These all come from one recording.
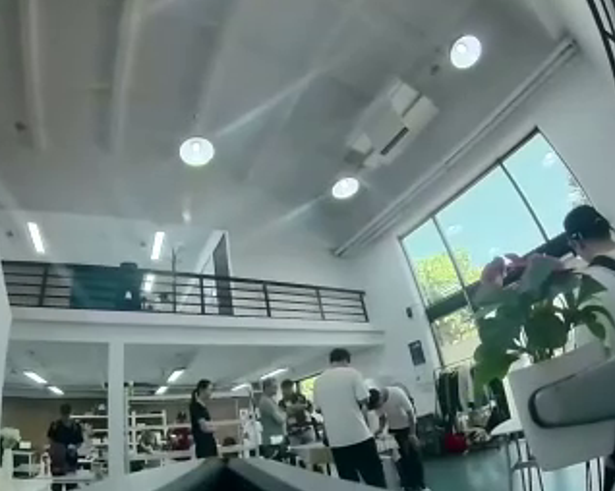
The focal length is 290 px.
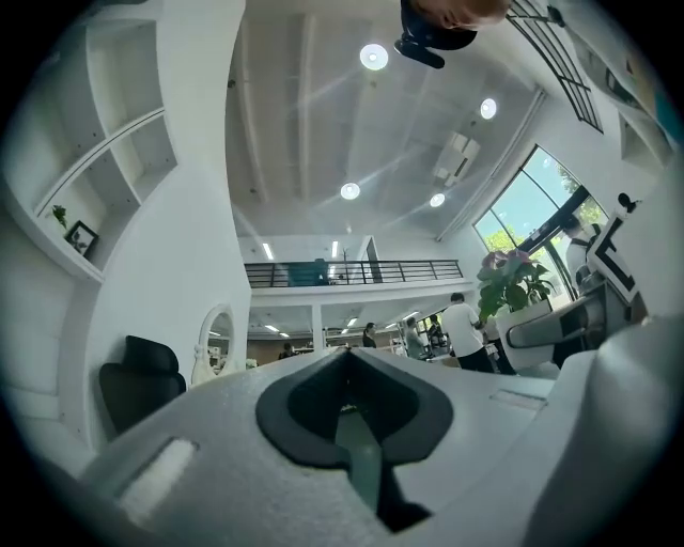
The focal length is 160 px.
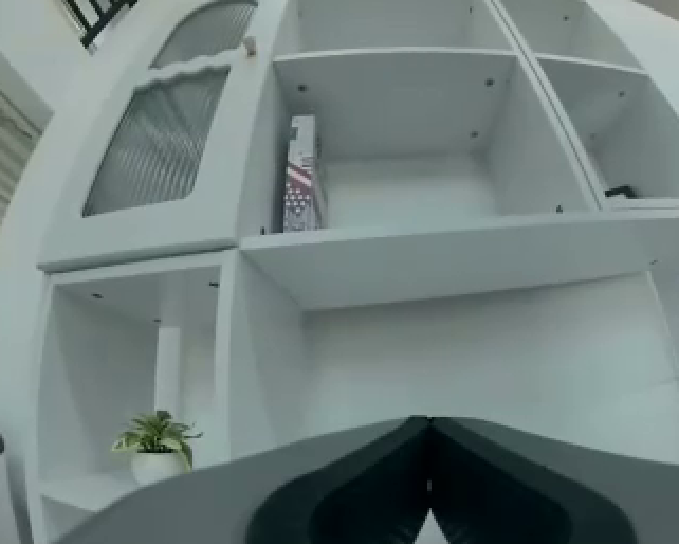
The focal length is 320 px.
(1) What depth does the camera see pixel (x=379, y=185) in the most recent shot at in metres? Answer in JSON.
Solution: {"result_m": 0.62}
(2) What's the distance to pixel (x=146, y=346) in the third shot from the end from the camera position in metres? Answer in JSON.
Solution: {"result_m": 3.47}
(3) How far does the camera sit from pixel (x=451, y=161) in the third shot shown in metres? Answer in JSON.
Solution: {"result_m": 0.61}
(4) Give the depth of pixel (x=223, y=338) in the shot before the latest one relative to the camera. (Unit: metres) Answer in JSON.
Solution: {"result_m": 1.34}
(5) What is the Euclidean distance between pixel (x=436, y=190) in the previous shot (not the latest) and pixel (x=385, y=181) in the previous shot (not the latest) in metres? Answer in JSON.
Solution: {"result_m": 1.75}
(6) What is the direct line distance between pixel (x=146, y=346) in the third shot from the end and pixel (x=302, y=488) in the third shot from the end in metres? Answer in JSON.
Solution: {"result_m": 4.27}
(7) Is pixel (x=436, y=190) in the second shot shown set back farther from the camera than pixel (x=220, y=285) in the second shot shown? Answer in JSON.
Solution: {"result": true}
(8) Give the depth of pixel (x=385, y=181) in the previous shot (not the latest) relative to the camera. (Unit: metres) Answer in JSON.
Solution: {"result_m": 4.23}
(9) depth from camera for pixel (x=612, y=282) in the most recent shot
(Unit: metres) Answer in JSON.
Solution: {"result_m": 0.46}
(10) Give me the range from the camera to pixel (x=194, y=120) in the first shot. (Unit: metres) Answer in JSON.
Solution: {"result_m": 4.31}
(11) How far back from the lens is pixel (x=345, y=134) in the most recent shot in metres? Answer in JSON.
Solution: {"result_m": 0.58}
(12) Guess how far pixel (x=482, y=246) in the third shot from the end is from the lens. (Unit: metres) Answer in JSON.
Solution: {"result_m": 5.19}
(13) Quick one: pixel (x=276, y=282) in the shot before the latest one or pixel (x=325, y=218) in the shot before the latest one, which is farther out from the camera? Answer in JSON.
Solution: {"result": "pixel (x=325, y=218) in the shot before the latest one"}
